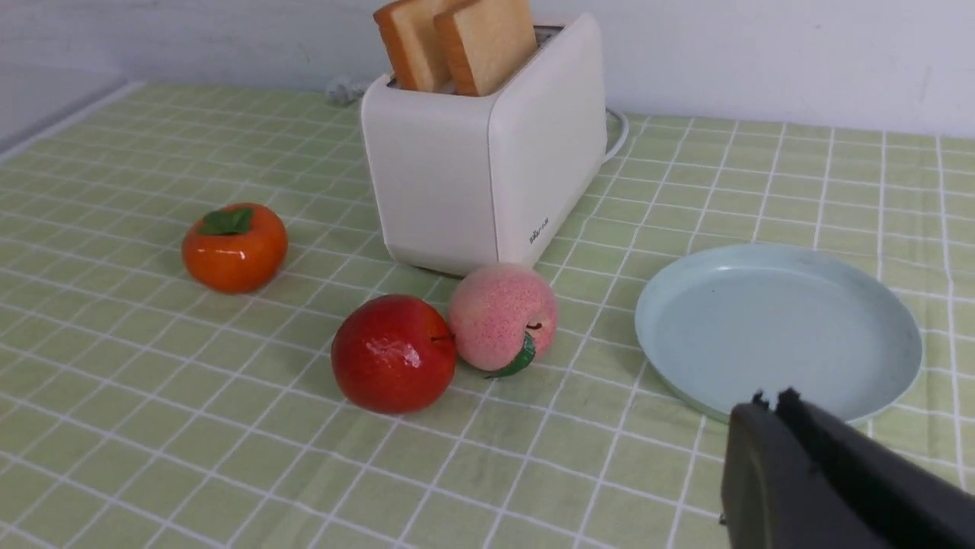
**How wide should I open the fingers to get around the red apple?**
0.08 metres

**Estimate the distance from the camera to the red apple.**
0.44 metres

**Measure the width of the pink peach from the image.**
0.08 metres

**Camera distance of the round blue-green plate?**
0.50 metres

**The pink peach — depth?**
0.46 metres

